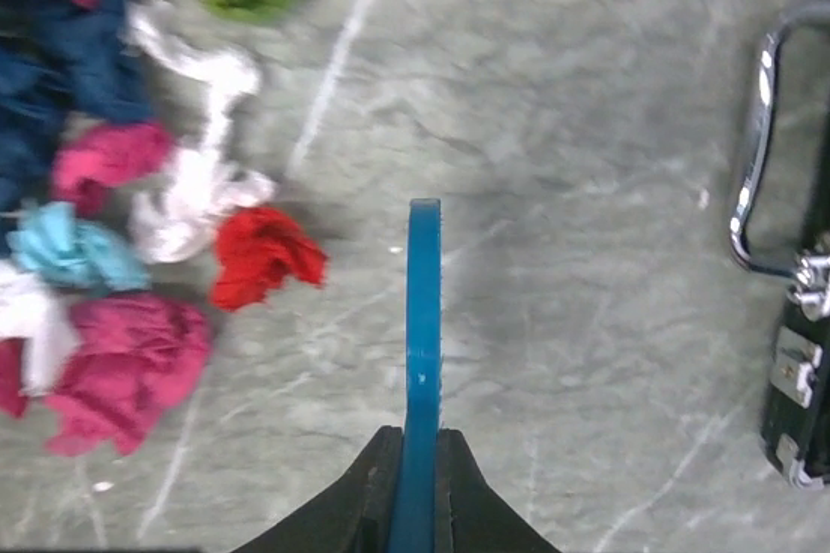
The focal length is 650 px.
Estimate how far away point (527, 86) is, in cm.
24.3
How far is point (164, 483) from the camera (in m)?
0.30
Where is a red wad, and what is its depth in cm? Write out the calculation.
Position in the image: (265, 253)
Endpoints: (247, 207), (272, 291)
Apparent size = sqrt((272 - 247)^2 + (291 - 207)^2) = 88 px
Real size: about 3.1 cm
Depth = focal length * real size / apparent size = 650 * 3.1 / 88 = 22.9 cm
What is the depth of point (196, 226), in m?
0.25
